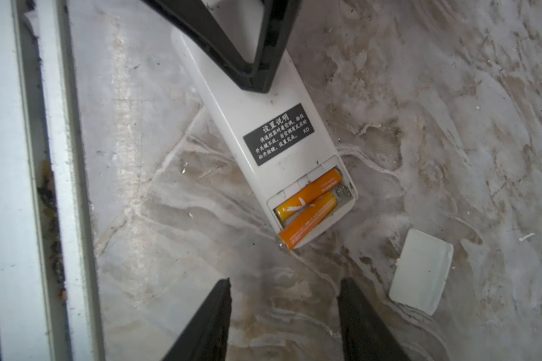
### Panning which way, left or right, would carry the loose white battery cover at (x=420, y=273) out of view before it ever reaches the centre?
Left

### Would the loose white battery cover at (x=420, y=273) be cut away before the middle if you cropped the photo bit by bit from its left side?
No

